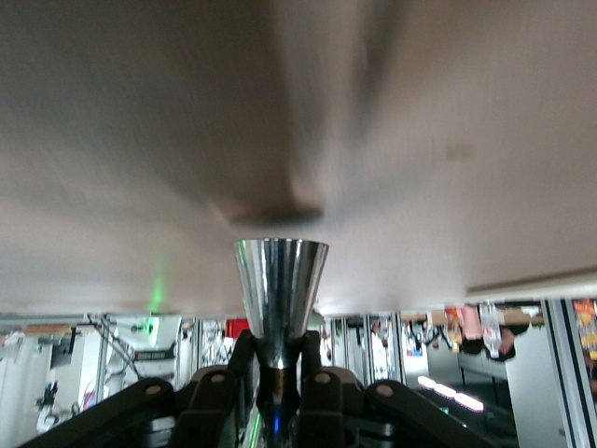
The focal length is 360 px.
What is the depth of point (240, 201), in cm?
12.5
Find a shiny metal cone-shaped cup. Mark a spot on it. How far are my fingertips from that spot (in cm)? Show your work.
Where the fingertips would meet: at (278, 364), depth ≈ 16.4 cm
Shiny metal cone-shaped cup: at (281, 270), depth ≈ 13.2 cm
Ahead = object depth - fingertip depth = 13.2 - 16.4 = -3.2 cm
Right of the fingertips ≈ 0.3 cm
Down from the fingertips ≈ -4.7 cm
Total distance = √(ahead² + right² + down²) = √((-3.2)² + 0.3² + (-4.7)²) = 5.7 cm
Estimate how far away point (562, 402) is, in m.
0.690
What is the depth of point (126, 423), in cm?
9.6
